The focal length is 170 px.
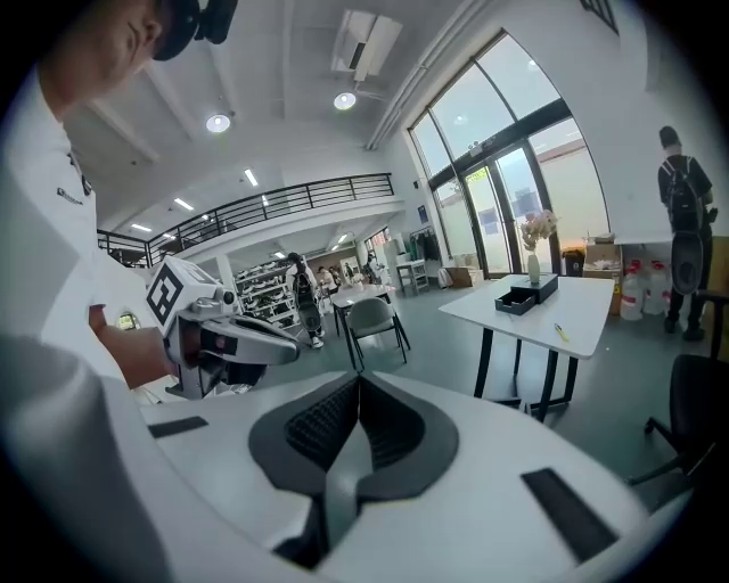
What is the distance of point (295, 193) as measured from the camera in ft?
13.687

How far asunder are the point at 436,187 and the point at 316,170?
3345 millimetres

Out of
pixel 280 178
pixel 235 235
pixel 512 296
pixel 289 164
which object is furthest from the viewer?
pixel 280 178

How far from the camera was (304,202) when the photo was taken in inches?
167.61

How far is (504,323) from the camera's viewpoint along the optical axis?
520 millimetres

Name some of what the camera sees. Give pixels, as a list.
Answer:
- box (524, 297)

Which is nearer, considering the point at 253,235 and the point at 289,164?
the point at 253,235

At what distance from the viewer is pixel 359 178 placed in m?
4.605

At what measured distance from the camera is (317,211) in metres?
4.059

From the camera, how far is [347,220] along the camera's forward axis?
4522 millimetres

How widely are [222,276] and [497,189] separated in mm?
6347

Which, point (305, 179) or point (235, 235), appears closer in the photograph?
point (235, 235)

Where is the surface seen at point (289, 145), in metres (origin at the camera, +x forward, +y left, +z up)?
(4.019, 2.125, 4.211)

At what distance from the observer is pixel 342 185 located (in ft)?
14.719

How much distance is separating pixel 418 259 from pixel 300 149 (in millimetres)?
4733

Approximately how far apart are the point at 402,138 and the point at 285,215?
12.559 ft

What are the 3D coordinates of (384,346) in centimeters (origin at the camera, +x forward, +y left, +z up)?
(215.9, -29.3, -77.1)

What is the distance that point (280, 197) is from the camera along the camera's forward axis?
4.097 m
